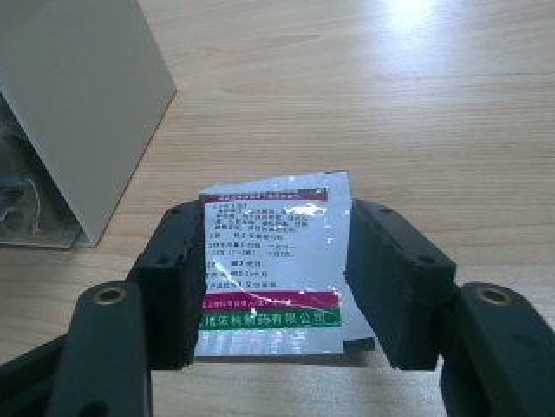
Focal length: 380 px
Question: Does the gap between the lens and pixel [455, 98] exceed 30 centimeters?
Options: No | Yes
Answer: No

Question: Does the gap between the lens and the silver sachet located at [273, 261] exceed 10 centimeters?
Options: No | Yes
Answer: Yes

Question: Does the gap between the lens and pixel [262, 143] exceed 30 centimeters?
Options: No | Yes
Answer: No

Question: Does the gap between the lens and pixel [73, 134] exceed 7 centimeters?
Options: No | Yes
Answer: Yes

